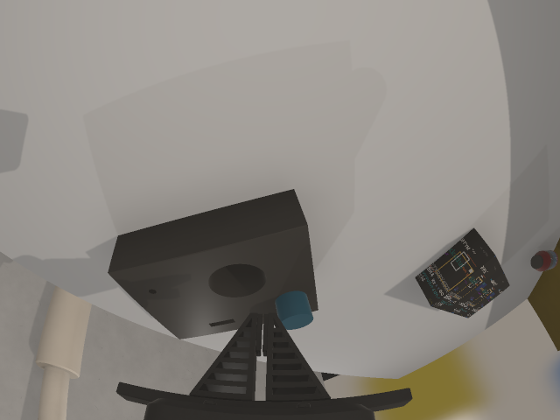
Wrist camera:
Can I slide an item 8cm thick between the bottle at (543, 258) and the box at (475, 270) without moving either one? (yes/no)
yes
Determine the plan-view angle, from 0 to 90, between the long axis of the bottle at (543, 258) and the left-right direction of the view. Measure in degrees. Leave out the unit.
17
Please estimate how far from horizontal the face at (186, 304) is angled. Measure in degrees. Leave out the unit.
0
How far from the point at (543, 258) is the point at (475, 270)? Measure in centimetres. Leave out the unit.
38
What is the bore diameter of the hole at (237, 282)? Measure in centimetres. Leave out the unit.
4
